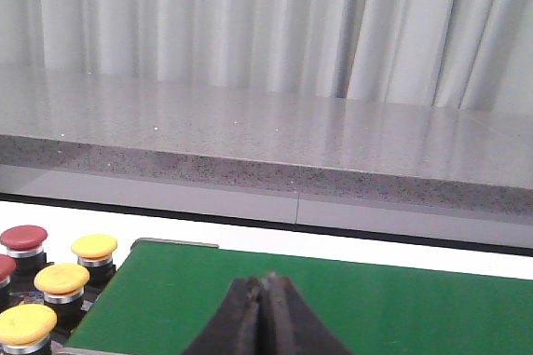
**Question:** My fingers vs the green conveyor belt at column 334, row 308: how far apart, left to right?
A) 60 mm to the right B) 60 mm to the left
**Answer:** A

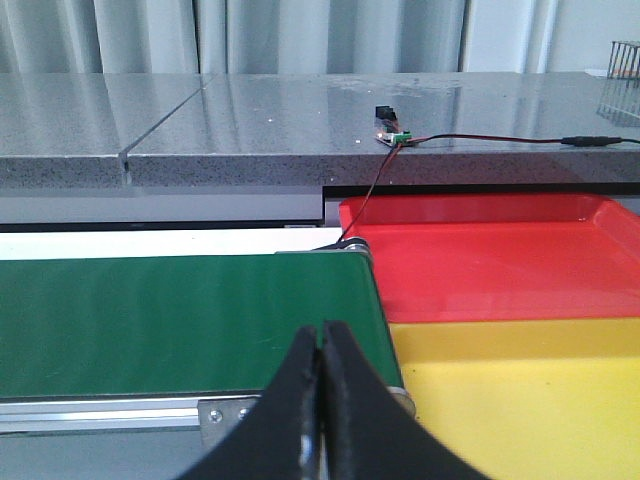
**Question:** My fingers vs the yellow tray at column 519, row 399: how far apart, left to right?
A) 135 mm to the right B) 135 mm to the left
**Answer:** A

